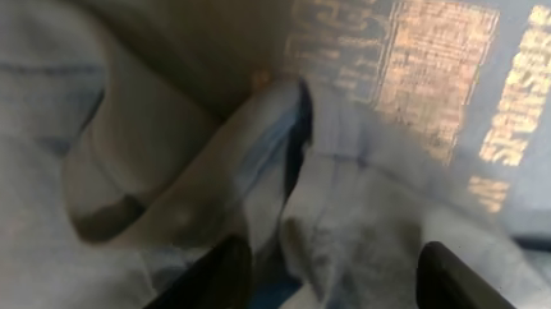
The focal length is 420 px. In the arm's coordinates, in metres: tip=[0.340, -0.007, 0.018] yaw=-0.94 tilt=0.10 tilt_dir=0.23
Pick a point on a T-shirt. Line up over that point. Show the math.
T-shirt: at (362, 198)
Going straight down, the gripper lands at: (333, 242)
Error right in the picture ≈ 0.007 m
Error up in the picture ≈ 0.008 m
Picture right, in the arm's axes = (cos(yaw), sin(yaw)) = (cos(-0.94), sin(-0.94)) = (0.590, -0.808)
Picture up, in the arm's axes = (-sin(yaw), cos(yaw)) = (0.808, 0.590)
Move = error right * picture right + error up * picture up = 0.007 * (0.590, -0.808) + 0.008 * (0.808, 0.590) = (0.011, -0.001) m
Goal = tip + move = (0.340, -0.007) + (0.011, -0.001) = (0.351, -0.008) m
Distance to move = sqrt(0.011^2 + (-0.001)^2) = 0.011 m
Lined up before moving (within 0.02 m)? 0.011 < 0.02, so yes
